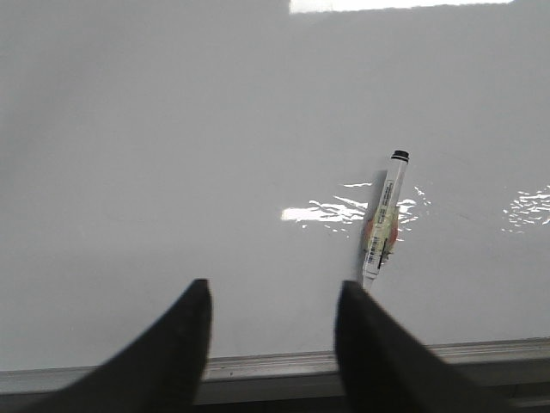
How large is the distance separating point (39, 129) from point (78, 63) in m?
0.07

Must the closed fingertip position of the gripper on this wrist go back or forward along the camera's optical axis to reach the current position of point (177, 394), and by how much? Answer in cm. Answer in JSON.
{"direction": "back", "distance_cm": 3.9}

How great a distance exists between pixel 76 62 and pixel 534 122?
434mm

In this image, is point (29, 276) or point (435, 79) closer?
point (29, 276)

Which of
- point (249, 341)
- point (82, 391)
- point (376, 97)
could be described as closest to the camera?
point (82, 391)

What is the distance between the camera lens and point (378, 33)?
40.9 cm

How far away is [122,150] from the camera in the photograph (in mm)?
393

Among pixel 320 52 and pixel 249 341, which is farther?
pixel 320 52

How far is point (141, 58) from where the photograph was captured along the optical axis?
40.2 cm

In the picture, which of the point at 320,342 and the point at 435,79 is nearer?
the point at 320,342

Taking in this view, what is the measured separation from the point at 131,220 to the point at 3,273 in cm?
11.9

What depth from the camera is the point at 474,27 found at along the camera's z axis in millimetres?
411

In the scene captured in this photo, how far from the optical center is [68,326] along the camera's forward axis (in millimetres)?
374

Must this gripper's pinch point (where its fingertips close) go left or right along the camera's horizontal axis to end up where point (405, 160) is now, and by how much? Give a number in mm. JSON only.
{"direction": "right", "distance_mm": 113}

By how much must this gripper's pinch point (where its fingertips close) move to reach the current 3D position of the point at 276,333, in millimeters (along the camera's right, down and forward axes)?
(1, 95, 263)

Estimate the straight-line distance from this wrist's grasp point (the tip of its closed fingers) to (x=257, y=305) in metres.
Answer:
0.28

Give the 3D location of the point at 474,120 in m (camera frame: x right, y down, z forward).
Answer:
(0.188, -0.065, 0.404)

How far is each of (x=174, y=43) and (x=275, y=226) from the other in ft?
0.65

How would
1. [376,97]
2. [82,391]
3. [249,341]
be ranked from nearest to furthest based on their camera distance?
[82,391]
[249,341]
[376,97]

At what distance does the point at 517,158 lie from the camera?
40.1 cm

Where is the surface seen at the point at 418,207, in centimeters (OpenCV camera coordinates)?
(13.3, 1.7, 39.5)

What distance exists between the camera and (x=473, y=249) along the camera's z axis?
39.2cm

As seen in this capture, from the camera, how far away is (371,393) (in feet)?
0.28

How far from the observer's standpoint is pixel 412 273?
38.9 centimetres

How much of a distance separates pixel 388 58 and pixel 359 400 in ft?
1.21

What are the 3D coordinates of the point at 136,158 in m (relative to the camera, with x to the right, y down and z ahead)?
(-0.129, -0.028, 0.393)

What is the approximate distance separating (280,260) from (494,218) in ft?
0.66
